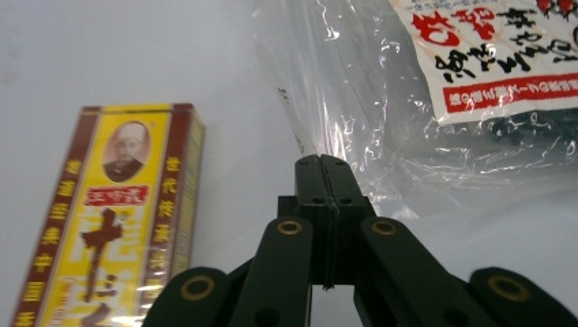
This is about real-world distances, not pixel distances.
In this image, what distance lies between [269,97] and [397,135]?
8.0 cm

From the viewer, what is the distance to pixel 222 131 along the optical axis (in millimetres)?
174

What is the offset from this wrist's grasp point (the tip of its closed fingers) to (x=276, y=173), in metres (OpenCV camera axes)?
(-0.017, -0.002, 0.049)

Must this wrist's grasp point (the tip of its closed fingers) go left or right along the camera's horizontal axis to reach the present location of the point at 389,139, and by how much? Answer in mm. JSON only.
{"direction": "right", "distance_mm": 47}

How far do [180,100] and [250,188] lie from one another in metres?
0.07

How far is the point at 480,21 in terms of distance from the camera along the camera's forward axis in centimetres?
17.5

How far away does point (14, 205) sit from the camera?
0.16 m

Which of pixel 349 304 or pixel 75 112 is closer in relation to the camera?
pixel 349 304

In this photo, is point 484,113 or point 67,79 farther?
point 67,79

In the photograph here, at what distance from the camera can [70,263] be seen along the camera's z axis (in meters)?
0.12

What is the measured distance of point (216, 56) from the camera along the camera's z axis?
0.651 feet

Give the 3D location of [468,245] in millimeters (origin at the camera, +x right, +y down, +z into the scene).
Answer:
(89, 41, 145)

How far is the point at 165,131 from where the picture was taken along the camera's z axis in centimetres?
14.8

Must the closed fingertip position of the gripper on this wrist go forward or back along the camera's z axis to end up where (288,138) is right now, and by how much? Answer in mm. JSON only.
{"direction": "forward", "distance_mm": 58}

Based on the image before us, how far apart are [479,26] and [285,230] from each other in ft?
0.59

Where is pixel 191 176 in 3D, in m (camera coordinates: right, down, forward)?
(-0.050, 0.007, 0.150)

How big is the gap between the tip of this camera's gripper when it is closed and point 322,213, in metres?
0.03

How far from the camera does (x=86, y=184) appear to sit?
13.7 centimetres

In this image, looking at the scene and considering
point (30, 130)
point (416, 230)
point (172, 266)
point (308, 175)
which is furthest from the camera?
point (30, 130)

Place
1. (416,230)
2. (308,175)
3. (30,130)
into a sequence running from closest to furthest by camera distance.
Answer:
(308,175) → (416,230) → (30,130)

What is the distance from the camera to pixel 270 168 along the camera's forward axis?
0.16 metres

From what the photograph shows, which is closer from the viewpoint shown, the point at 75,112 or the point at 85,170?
the point at 85,170

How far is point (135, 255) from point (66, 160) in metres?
0.06

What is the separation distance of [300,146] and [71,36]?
0.19m

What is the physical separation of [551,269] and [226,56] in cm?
21.5

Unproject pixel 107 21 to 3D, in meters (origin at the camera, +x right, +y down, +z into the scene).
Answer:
(-0.133, -0.104, 0.214)

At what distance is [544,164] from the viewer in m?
0.16
